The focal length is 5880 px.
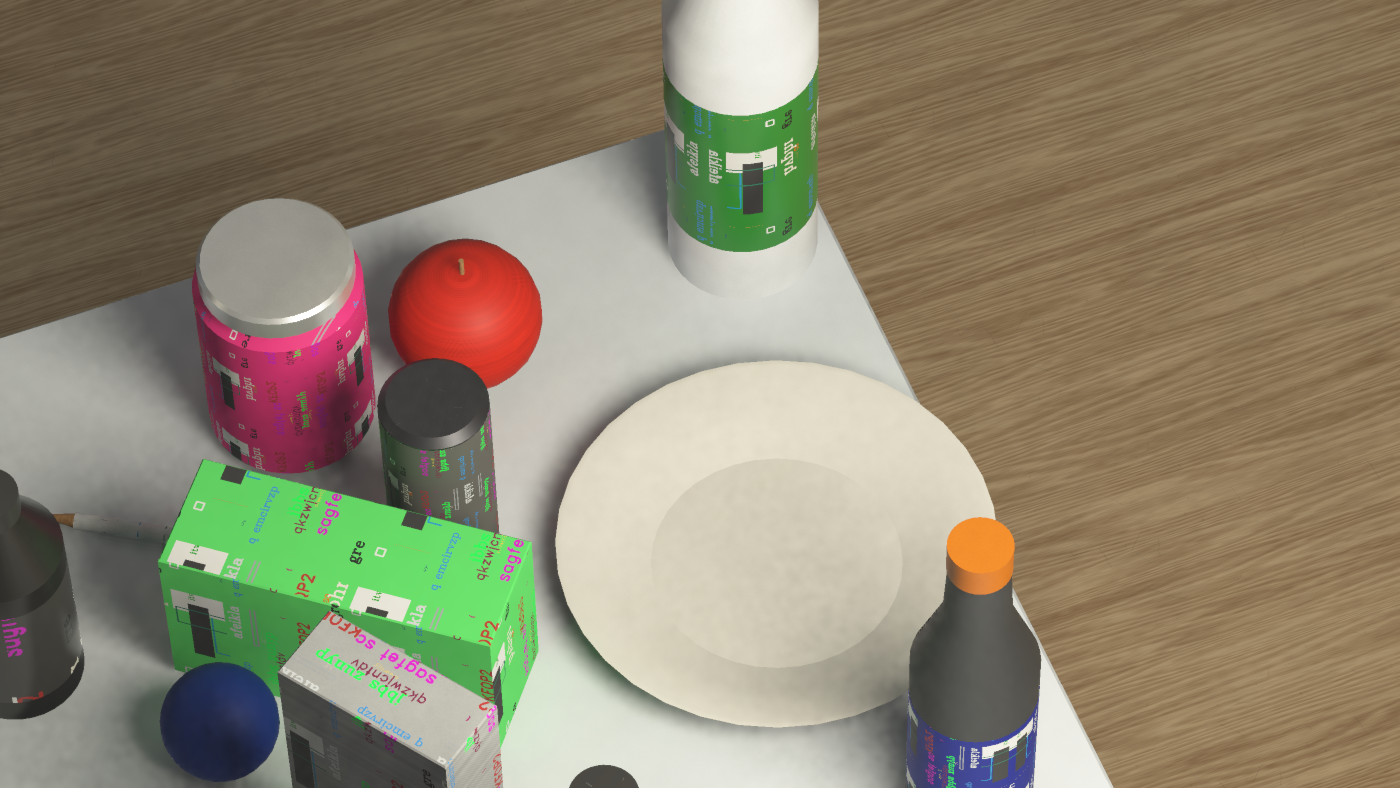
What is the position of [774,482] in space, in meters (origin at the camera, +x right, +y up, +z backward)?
(0.037, -0.044, -2.893)

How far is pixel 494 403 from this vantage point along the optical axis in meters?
2.928

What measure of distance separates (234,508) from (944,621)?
0.362m

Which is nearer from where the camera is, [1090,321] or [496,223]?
[496,223]

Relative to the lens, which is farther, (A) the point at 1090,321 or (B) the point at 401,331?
(A) the point at 1090,321

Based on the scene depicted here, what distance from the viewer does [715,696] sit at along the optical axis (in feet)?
9.207

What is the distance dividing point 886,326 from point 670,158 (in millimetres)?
925

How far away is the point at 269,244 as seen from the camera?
9.274ft

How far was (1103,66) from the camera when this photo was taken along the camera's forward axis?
12.932ft

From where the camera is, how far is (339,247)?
2825mm

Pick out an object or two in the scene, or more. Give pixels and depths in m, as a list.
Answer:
- ball (219, 722): 2.759 m
- box (350, 564): 2.758 m

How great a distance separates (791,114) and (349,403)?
25.8 centimetres

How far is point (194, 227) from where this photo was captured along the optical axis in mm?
3873

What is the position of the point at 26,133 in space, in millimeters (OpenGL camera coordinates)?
(-449, 174, -3921)

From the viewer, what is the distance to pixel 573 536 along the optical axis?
2.856 m

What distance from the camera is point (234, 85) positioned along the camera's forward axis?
155.20 inches

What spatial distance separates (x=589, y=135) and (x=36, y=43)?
38.3 centimetres
